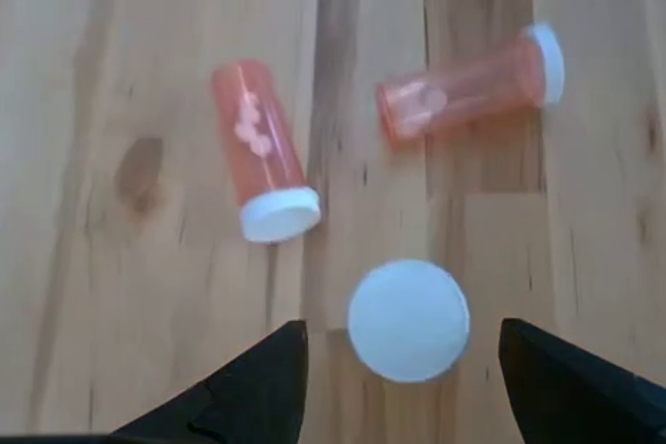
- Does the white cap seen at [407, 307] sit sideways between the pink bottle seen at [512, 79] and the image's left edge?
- yes
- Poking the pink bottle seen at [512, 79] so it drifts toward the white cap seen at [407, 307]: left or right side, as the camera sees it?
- right
